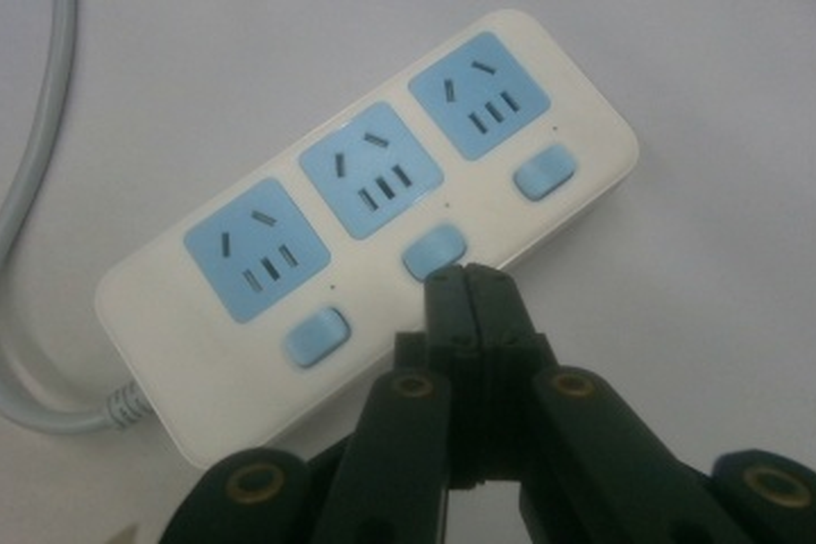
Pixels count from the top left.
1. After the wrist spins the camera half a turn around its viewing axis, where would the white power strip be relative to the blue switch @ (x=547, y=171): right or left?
right
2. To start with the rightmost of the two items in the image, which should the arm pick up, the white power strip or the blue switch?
the blue switch
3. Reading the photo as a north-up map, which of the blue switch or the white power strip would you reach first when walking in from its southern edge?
the white power strip
